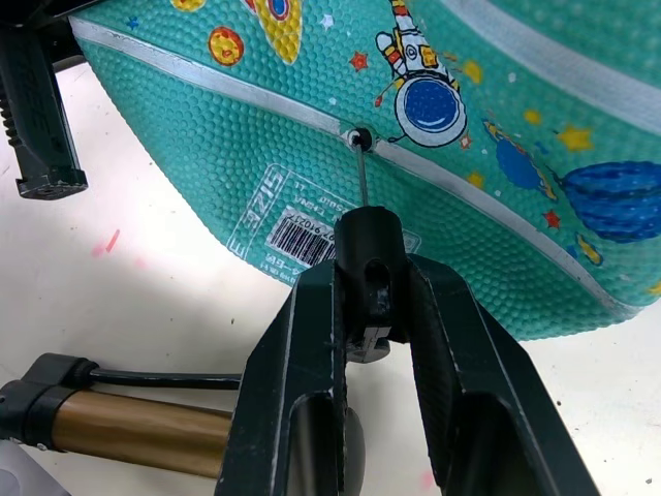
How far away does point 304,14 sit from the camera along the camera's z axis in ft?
0.351

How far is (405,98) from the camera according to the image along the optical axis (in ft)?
0.365

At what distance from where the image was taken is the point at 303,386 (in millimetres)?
61

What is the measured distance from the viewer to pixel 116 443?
19.3 cm

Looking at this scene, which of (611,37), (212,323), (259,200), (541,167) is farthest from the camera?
(212,323)

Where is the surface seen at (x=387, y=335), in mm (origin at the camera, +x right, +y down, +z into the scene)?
(13, 21, 92)

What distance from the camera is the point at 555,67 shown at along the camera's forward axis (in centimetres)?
6.1

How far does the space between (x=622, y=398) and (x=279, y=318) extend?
171 mm

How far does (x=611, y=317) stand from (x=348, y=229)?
0.062 m

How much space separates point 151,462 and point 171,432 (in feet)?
0.067

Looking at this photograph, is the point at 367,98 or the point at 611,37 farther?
the point at 367,98

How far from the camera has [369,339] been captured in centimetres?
9.3

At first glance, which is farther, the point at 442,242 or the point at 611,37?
the point at 442,242

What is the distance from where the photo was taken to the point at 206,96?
120 millimetres

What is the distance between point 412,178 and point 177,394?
17.9 centimetres

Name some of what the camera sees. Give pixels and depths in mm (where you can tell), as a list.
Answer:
- ball [434, 156]: 115 mm
- needle [360, 176]

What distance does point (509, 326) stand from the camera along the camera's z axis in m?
0.108

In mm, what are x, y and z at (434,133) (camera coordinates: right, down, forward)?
(29, -31, 112)
